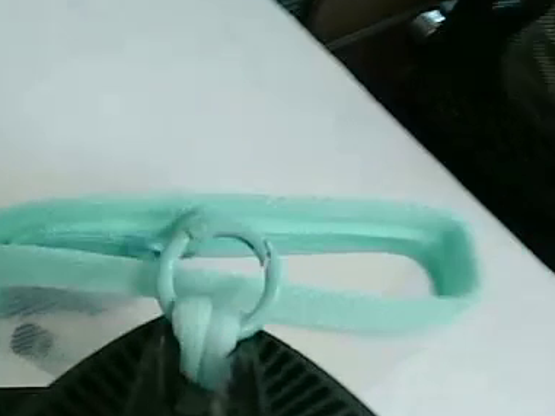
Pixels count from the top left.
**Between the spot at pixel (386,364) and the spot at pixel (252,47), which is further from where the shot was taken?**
The spot at pixel (252,47).

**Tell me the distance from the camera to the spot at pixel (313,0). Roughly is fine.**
Roughly 123 cm.

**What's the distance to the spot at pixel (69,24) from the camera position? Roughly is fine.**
Roughly 48 cm.

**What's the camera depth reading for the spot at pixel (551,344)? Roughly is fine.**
Roughly 47 cm.

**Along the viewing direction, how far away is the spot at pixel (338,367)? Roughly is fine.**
Roughly 39 cm.

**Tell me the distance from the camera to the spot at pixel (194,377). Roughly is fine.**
Roughly 13 cm.

